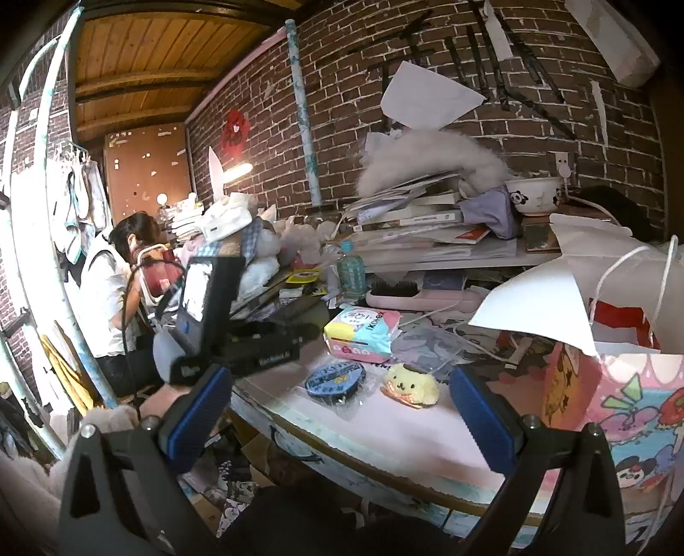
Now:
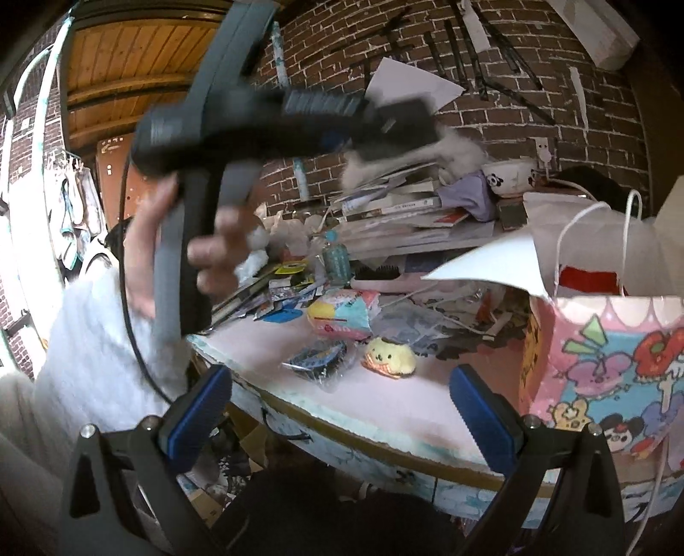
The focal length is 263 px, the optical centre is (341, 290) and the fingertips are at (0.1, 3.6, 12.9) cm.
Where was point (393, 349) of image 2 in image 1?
[417, 379]
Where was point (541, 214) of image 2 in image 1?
[575, 244]
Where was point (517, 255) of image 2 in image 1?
[560, 296]
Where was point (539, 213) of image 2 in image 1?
[572, 242]
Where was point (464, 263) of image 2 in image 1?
[502, 299]
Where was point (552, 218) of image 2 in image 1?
[587, 250]
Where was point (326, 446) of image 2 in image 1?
[339, 469]
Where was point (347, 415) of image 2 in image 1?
[367, 447]
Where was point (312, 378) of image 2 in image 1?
[329, 405]
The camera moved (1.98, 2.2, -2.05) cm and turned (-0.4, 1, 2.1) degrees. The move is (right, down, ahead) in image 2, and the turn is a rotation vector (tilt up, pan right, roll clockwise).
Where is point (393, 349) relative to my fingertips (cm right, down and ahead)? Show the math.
In image 1: (417, 379)
Lens distortion: too large to triangulate
Estimated depth ≈ 26.5 cm
Right of the camera ≈ 5.4 cm
Down from the camera ≈ 6.2 cm
Offset = (right, down, depth) - fingertips = (5.4, 6.2, 26.5) - (0.1, 3.6, 12.9) = (5.3, 2.6, 13.6) cm
Would closing now pinch that exact spot? no
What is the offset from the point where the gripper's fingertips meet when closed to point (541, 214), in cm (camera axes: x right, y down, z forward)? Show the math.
In image 1: (575, 244)
Lens distortion: too large to triangulate
Estimated depth ≈ 19.6 cm
Right of the camera ≈ 19.9 cm
Down from the camera ≈ -7.5 cm
Offset = (right, down, depth) - fingertips = (19.9, -7.5, 19.6) - (0.1, 3.6, 12.9) = (19.8, -11.1, 6.7) cm
Would closing now pinch that exact spot? no
